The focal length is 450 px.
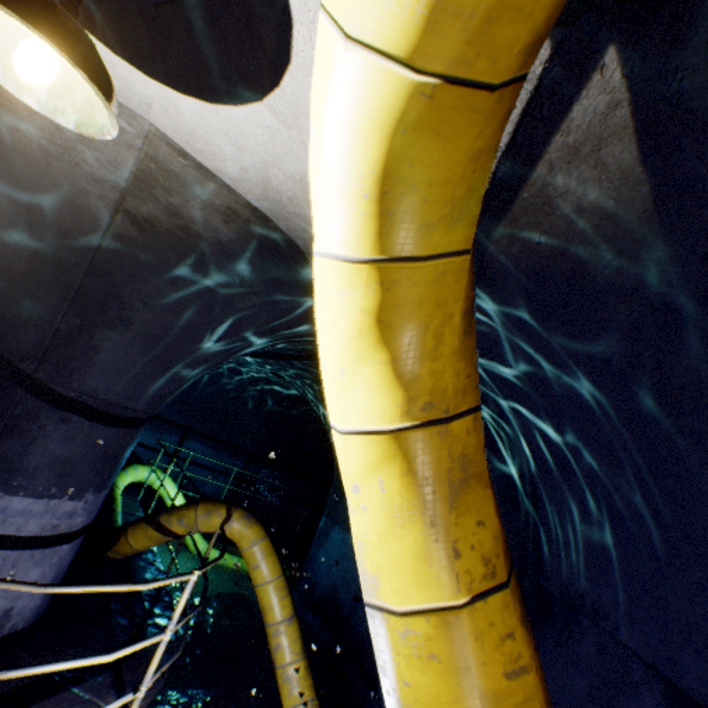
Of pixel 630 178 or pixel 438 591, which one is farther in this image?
pixel 630 178

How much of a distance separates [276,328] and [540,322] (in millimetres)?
2708

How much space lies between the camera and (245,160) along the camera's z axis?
227 cm

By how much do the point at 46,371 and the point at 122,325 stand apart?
2.26 ft

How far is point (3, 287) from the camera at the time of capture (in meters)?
3.26

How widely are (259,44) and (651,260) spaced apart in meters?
1.53

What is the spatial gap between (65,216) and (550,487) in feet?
13.9

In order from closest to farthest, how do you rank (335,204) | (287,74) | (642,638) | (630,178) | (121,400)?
(335,204) < (630,178) < (287,74) < (642,638) < (121,400)

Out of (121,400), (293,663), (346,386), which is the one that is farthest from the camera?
(293,663)

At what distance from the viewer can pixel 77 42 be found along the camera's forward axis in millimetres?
1189

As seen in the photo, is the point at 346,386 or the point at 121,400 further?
the point at 121,400

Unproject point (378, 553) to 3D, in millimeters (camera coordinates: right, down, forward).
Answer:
(61, 506, 1105)

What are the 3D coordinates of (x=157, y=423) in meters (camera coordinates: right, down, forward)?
(-5.32, 1.89, 11.89)

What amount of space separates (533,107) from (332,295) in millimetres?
979

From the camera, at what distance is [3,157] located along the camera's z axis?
280cm

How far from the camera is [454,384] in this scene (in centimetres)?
110

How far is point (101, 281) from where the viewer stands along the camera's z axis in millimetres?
3355

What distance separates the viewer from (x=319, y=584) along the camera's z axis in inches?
337

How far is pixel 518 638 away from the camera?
1.05 meters

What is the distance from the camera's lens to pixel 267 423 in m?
13.3

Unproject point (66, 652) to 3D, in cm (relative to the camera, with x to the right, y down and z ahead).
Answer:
(-262, 272, 386)

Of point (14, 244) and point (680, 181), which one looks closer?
point (680, 181)

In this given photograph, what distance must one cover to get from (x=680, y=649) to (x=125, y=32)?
3.56m
